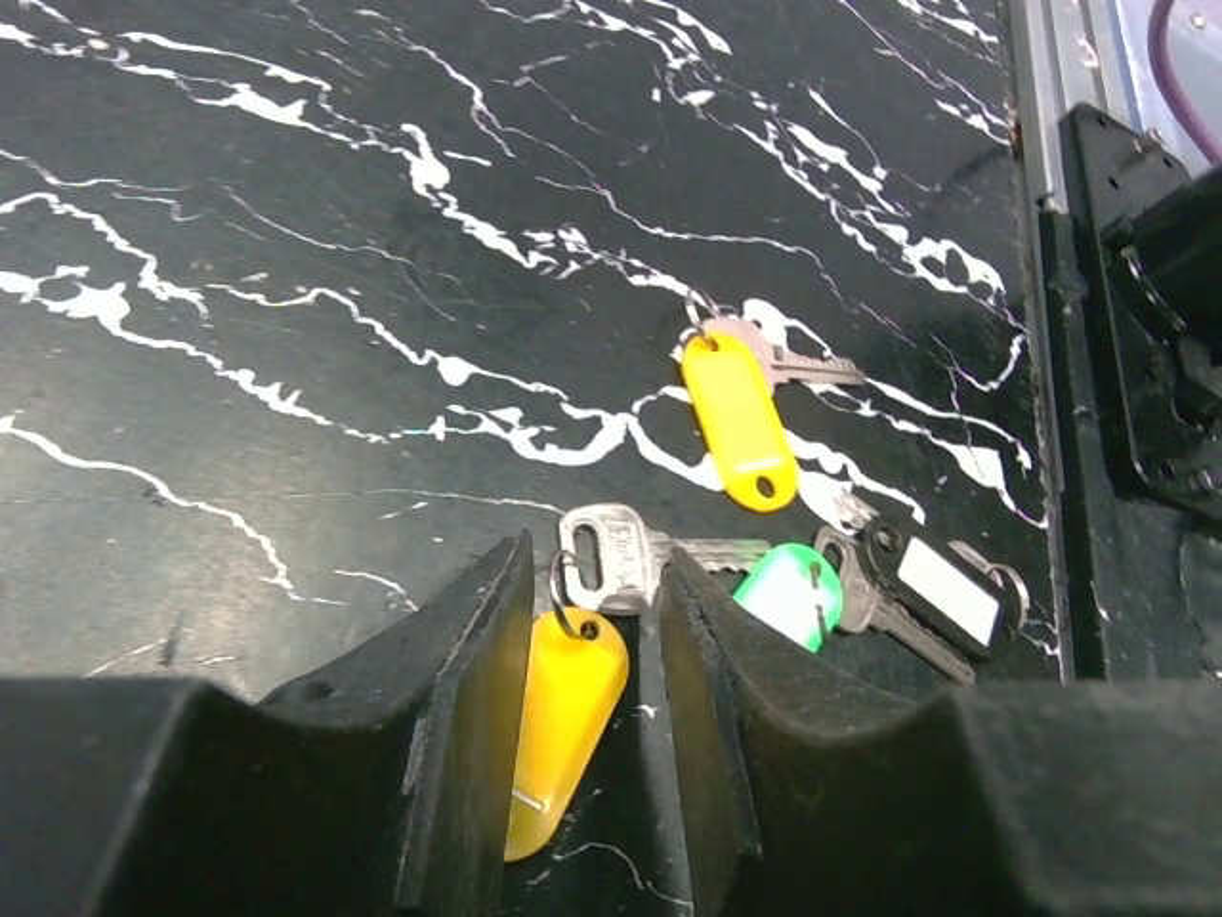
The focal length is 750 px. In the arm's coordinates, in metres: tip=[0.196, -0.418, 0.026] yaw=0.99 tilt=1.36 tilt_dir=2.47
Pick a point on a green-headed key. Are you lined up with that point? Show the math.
Green-headed key: at (787, 589)
Going straight down, the gripper lands at: (575, 569)
Gap right in the image ≈ 0.049 m
Gap up in the image ≈ 0.001 m
Image right, in the arm's axes = (cos(yaw), sin(yaw)) = (cos(0.99), sin(0.99)) = (0.549, 0.836)
Image up, in the arm's axes = (-sin(yaw), cos(yaw)) = (-0.836, 0.549)
Move = gap right × image right + gap up × image up = 0.049 × (0.549, 0.836) + 0.001 × (-0.836, 0.549) = (0.026, 0.042) m
Goal = tip + move = (0.196, -0.418) + (0.026, 0.042) = (0.222, -0.376) m
Length of the move = √(0.026² + 0.042²) = 0.049 m
Lined up (within 0.02 m)? 0.049 ≥ 0.02, so no
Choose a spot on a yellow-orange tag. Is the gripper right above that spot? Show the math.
Yellow-orange tag: at (564, 711)
Going straight down, the gripper lands at: (575, 569)
Gap right in the image ≈ -0.002 m
Gap up in the image ≈ -0.029 m
Image right, in the arm's axes = (cos(yaw), sin(yaw)) = (cos(0.99), sin(0.99)) = (0.549, 0.836)
Image up, in the arm's axes = (-sin(yaw), cos(yaw)) = (-0.836, 0.549)
Move = gap right × image right + gap up × image up = -0.002 × (0.549, 0.836) + (-0.029) × (-0.836, 0.549) = (0.023, -0.018) m
Goal = tip + move = (0.196, -0.418) + (0.023, -0.018) = (0.219, -0.436) m
Length of the move = √(0.023² + (-0.018)²) = 0.029 m
Lined up (within 0.02 m)? 0.029 ≥ 0.02, so no
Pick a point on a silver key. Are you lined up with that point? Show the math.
Silver key: at (615, 556)
Going straight down, the gripper lands at: (575, 569)
Gap right in the image ≈ 0.008 m
Gap up in the image ≈ 0.004 m
Image right, in the arm's axes = (cos(yaw), sin(yaw)) = (cos(0.99), sin(0.99)) = (0.549, 0.836)
Image up, in the arm's axes = (-sin(yaw), cos(yaw)) = (-0.836, 0.549)
Move = gap right × image right + gap up × image up = 0.008 × (0.549, 0.836) + 0.004 × (-0.836, 0.549) = (0.001, 0.009) m
Goal = tip + move = (0.196, -0.418) + (0.001, 0.009) = (0.197, -0.409) m
Length of the move = √(0.001² + 0.009²) = 0.009 m
Lined up (within 0.02 m)? 0.009 < 0.02, so yes
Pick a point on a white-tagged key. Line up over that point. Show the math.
White-tagged key: at (949, 589)
Going straight down, the gripper lands at: (575, 569)
Gap right in the image ≈ 0.100 m
Gap up in the image ≈ 0.007 m (measured in the arm's xy plane; from this camera angle, the point appears below the landing spot)
Image right, in the arm's axes = (cos(yaw), sin(yaw)) = (cos(0.99), sin(0.99)) = (0.549, 0.836)
Image up, in the arm's axes = (-sin(yaw), cos(yaw)) = (-0.836, 0.549)
Move = gap right × image right + gap up × image up = 0.100 × (0.549, 0.836) + 0.007 × (-0.836, 0.549) = (0.049, 0.087) m
Goal = tip + move = (0.196, -0.418) + (0.049, 0.087) = (0.245, -0.331) m
Length of the move = √(0.049² + 0.087²) = 0.100 m
Lined up before moving (within 0.02 m)? 0.100 ≥ 0.02, so no
